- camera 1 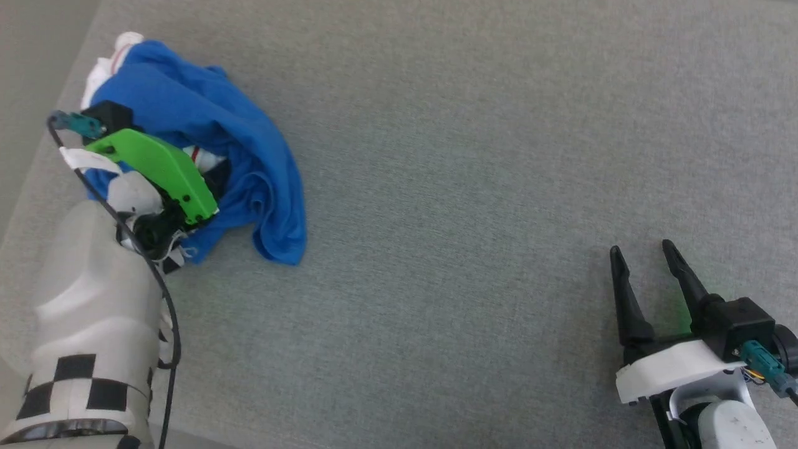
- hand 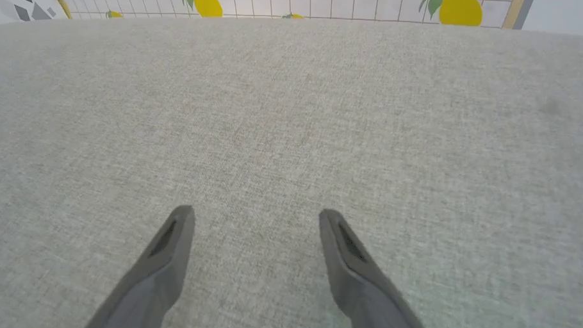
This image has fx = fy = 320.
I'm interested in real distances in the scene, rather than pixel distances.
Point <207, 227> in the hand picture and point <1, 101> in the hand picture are 213mm apart.
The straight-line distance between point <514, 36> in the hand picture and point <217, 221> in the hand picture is 230mm.
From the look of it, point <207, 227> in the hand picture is 120mm from the camera.
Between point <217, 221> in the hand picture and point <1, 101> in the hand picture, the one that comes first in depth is point <217, 221> in the hand picture.
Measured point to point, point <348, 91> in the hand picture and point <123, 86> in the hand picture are 145mm apart.
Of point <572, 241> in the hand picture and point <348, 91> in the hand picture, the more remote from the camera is point <348, 91> in the hand picture.
